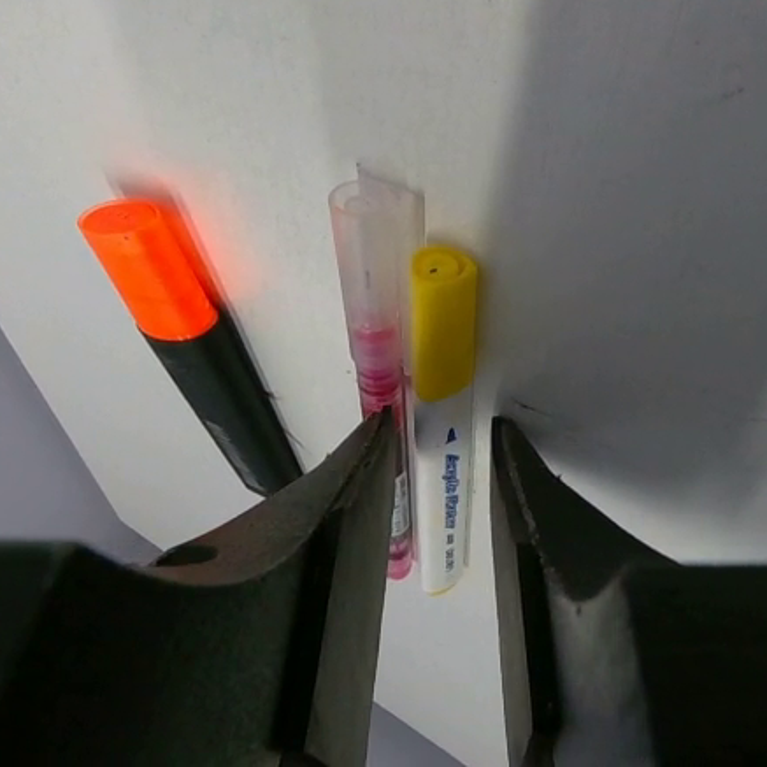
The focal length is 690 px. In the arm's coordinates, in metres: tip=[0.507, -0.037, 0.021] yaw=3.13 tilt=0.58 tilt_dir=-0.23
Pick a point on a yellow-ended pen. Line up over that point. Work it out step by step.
Yellow-ended pen: pixel (446, 276)
Going straight down, the gripper lands at: (445, 431)
Error right in the picture ≈ 0.002 m
Error up in the picture ≈ 0.042 m
Picture right, in the arm's axes = (cos(yaw), sin(yaw)) = (cos(3.13), sin(3.13)) = (-1.000, 0.012)
Picture up, in the arm's axes = (-sin(yaw), cos(yaw)) = (-0.012, -1.000)
Move = error right × picture right + error up × picture up = 0.002 × (-1.000, 0.012) + 0.042 × (-0.012, -1.000) = (-0.003, -0.042) m
Target = tip + move = (0.507, -0.037) + (-0.003, -0.042) = (0.504, -0.079) m
Distance to move = √((-0.003)² + (-0.042)²) = 0.042 m
Lined up before moving (within 0.02 m)? 0.042 ≥ 0.02, so no
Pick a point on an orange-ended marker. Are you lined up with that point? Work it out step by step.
Orange-ended marker: pixel (188, 332)
Going straight down, the gripper lands at: (445, 431)
Error right in the picture ≈ -0.075 m
Error up in the picture ≈ -0.003 m
Picture right, in the arm's axes = (cos(yaw), sin(yaw)) = (cos(3.13), sin(3.13)) = (-1.000, 0.012)
Picture up, in the arm's axes = (-sin(yaw), cos(yaw)) = (-0.012, -1.000)
Move = error right × picture right + error up × picture up = -0.075 × (-1.000, 0.012) + (-0.003) × (-0.012, -1.000) = (0.075, 0.002) m
Target = tip + move = (0.507, -0.037) + (0.075, 0.002) = (0.582, -0.035) m
Distance to move = √(0.075² + 0.002²) = 0.075 m
Lined up (within 0.02 m)? 0.075 ≥ 0.02, so no
